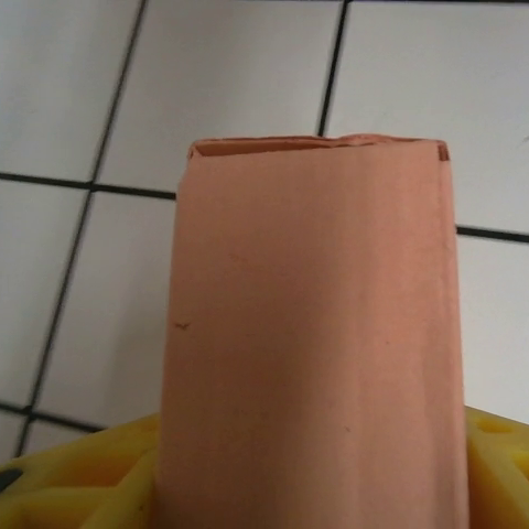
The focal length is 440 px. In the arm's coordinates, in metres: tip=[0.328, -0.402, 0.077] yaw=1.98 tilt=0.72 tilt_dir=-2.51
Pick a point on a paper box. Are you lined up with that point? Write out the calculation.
Paper box: at (315, 331)
Going straight down, the gripper lands at: (325, 425)
Gap right in the image ≈ 0.005 m, after correcting for the viewing angle (in raw pixels, the point is left of the landing spot)
Gap up in the image ≈ 0.016 m
Image right, in the arm's axes = (cos(yaw), sin(yaw)) = (cos(1.98), sin(1.98)) = (-0.398, 0.917)
Image up, in the arm's axes = (-sin(yaw), cos(yaw)) = (-0.917, -0.398)
Move = gap right × image right + gap up × image up = 0.005 × (-0.398, 0.917) + 0.016 × (-0.917, -0.398) = (-0.017, -0.002) m
Target = tip + move = (0.328, -0.402) + (-0.017, -0.002) = (0.311, -0.404) m
Length of the move = √((-0.017)² + (-0.002)²) = 0.017 m
Lined up (within 0.02 m)? 0.017 < 0.02, so yes
